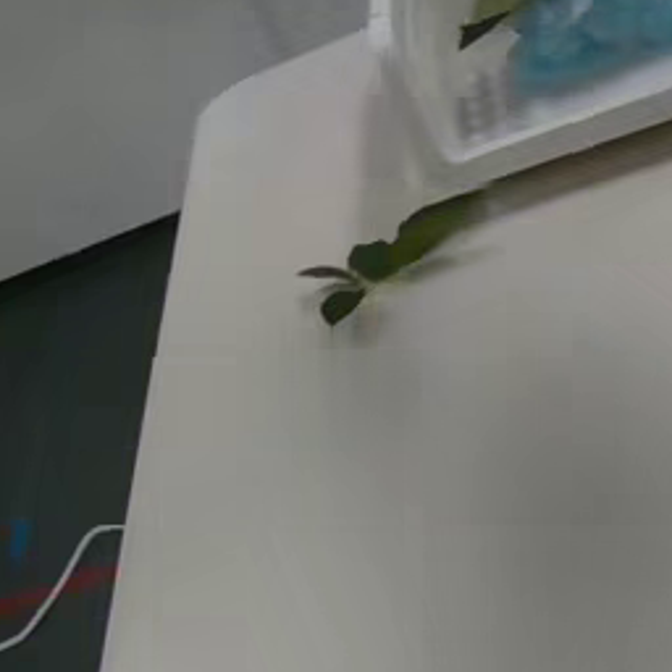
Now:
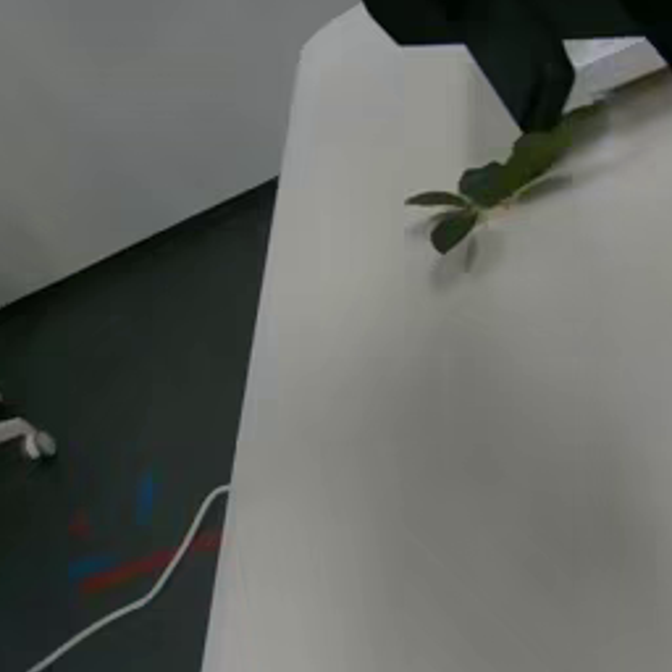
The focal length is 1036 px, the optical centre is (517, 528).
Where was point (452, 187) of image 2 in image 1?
[342, 263]
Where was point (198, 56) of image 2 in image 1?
[89, 95]
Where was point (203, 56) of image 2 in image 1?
[95, 96]
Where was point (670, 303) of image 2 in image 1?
[535, 381]
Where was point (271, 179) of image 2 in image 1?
[160, 220]
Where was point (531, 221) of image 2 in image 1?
[414, 298]
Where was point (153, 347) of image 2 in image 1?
[32, 382]
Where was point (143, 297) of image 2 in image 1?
[22, 331]
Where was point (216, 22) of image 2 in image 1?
[110, 64]
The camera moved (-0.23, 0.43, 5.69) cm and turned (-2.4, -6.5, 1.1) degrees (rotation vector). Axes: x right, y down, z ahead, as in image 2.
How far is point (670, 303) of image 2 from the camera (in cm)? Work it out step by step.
Same point in image 1: (535, 381)
Lens distortion: small
With the camera's turn undone = (535, 381) rotated by (2.4, 6.5, -1.1) degrees = (651, 334)
Shift in y = 334 - 303 = 31 px
Pixels from centre = 334 - 528 = -194 px
Depth = (focal length * move down - pixels from centre * move ahead) / shift = (1036 * 0.43 - (-194) * 5.69) / 31 = (445.48 - (-1103.86)) / 31 = 1549.34 / 31 = 50.0 cm
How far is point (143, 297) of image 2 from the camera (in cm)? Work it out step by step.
Same point in image 1: (22, 331)
Lens distortion: small
With the camera's turn undone = (22, 331) rotated by (2.4, 6.5, -1.1) degrees = (152, 304)
Shift in x = 152 - 143 = 9 px, too small to triangulate
Depth by eye ≈ 242.1 cm
